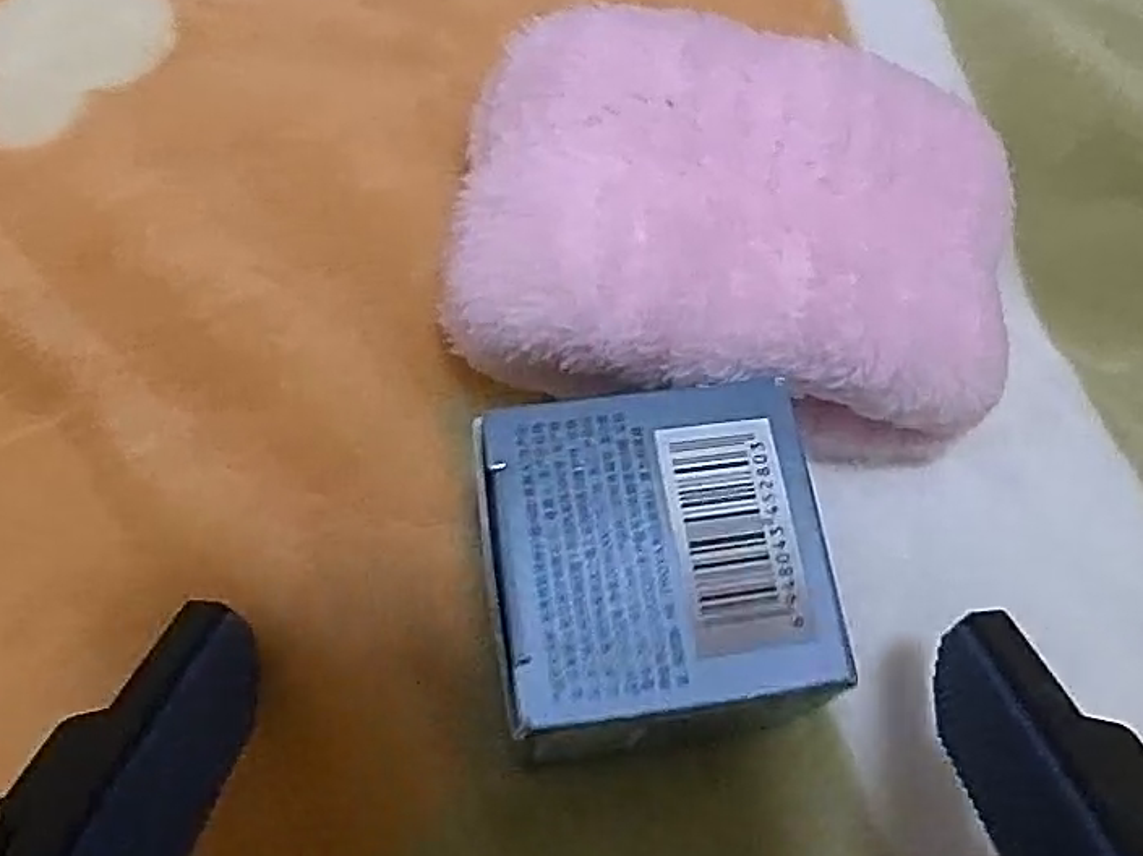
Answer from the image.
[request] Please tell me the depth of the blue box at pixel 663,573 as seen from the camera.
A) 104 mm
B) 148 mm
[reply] A
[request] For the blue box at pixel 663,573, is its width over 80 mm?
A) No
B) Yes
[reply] A
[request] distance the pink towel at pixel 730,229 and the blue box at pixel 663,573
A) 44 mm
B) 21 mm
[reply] A
